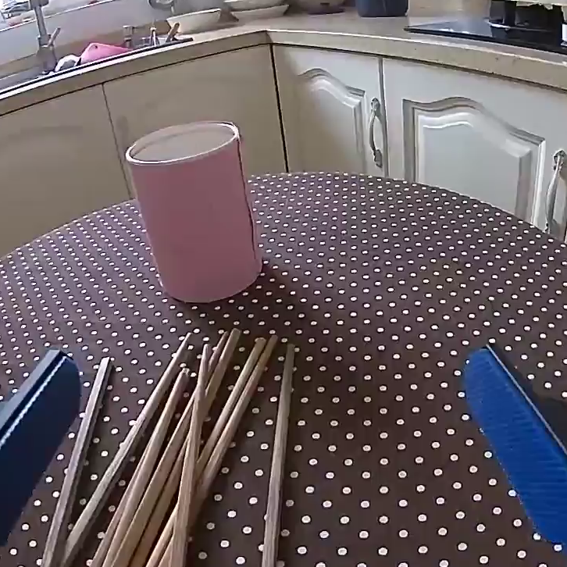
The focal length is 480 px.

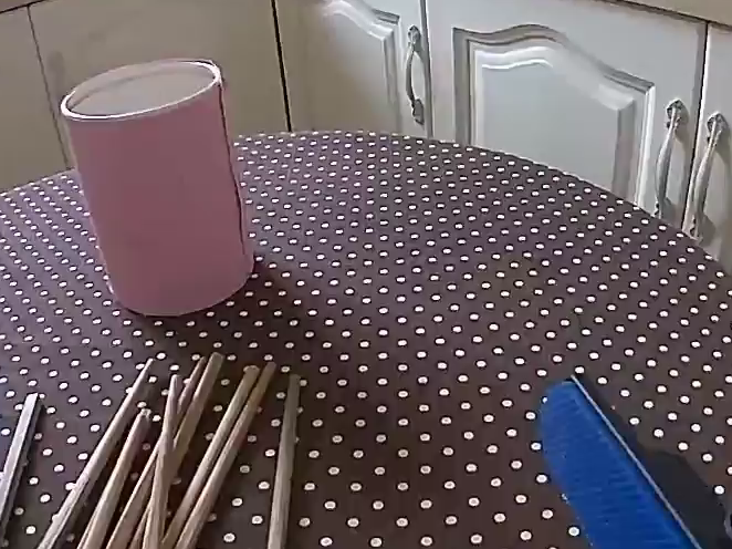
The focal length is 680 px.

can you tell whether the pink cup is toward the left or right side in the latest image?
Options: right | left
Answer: left
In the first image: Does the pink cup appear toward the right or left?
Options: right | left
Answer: left
